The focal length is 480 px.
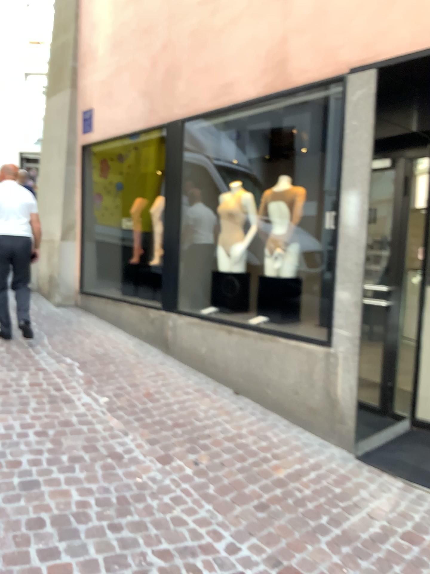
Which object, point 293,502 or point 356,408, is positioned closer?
point 293,502

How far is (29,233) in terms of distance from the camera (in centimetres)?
458

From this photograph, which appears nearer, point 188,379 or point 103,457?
point 103,457

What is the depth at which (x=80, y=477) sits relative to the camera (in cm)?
257

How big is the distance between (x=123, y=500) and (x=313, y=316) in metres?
2.56

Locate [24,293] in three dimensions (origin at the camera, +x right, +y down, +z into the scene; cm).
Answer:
(-182, 8, 462)

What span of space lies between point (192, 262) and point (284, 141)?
4.74 feet

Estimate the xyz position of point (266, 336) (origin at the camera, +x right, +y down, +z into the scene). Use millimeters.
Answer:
(398, 401, 3805)

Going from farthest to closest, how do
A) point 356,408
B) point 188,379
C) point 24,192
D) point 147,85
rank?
point 147,85
point 24,192
point 188,379
point 356,408

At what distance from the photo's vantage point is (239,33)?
12.8ft

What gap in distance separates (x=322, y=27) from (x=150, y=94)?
208 cm

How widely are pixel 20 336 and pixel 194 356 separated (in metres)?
1.71

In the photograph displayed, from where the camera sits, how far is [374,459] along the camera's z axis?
3.16m

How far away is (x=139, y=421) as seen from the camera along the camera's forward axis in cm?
331

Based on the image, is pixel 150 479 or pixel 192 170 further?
pixel 192 170

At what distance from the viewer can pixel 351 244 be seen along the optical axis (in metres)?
3.17

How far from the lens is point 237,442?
3.19 metres

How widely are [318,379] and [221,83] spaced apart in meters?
2.54

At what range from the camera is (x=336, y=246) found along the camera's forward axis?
11.1ft

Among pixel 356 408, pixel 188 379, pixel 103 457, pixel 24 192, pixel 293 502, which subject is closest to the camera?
pixel 293 502

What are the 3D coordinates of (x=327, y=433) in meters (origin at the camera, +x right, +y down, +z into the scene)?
(0.77, 1.02, 3.34)

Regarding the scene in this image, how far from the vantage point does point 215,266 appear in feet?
15.8

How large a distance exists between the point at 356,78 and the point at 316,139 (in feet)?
4.09
